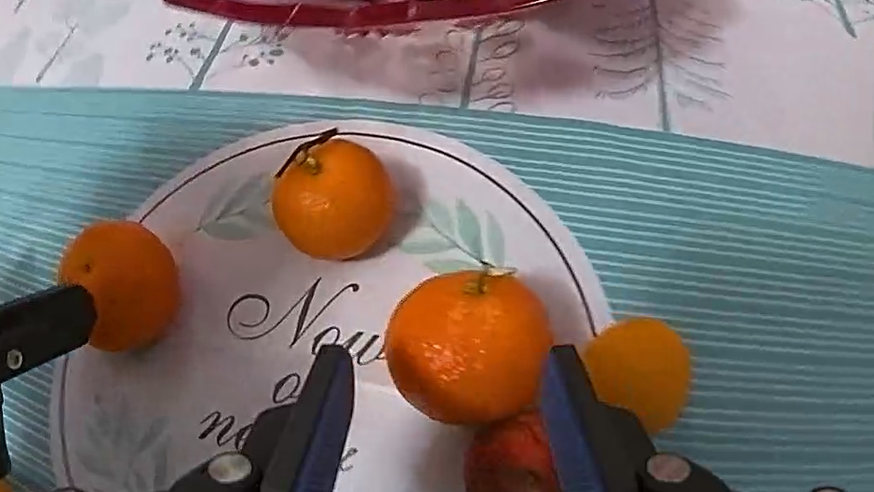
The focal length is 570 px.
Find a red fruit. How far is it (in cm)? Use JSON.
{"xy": [509, 469], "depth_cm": 13.0}
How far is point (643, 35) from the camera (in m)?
0.239
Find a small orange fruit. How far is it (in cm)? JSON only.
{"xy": [640, 370], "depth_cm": 13.8}
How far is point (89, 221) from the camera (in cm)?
21.2
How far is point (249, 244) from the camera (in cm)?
20.0
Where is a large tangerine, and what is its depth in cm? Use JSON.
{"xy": [121, 282], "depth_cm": 15.9}
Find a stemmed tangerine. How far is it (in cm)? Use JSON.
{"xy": [332, 198], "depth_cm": 17.2}
